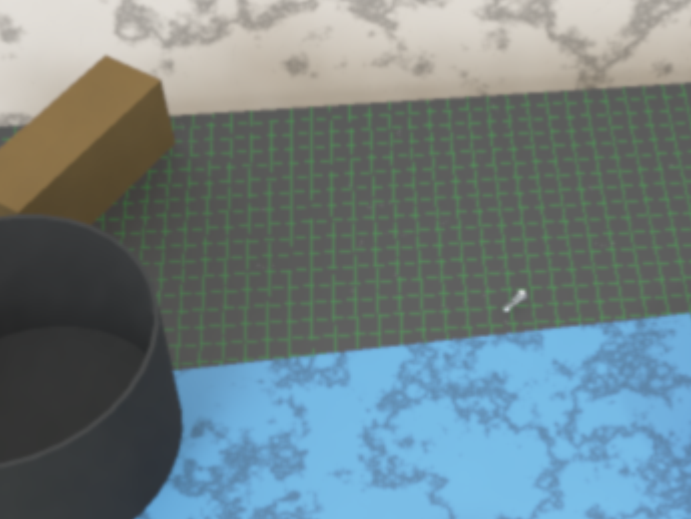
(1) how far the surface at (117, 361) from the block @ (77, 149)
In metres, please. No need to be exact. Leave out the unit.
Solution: 0.16
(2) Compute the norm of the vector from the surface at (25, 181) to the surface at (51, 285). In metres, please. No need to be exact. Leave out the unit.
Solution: 0.09
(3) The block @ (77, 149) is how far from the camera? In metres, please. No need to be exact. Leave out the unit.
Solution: 1.14
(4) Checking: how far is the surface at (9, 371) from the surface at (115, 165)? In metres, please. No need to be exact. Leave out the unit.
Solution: 0.18
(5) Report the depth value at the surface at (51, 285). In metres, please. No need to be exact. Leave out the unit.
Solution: 1.08
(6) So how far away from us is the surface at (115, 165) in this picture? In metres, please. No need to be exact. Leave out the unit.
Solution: 1.18
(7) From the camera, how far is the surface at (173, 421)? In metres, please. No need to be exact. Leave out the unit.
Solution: 1.02
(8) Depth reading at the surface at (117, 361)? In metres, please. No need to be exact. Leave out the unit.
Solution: 1.09
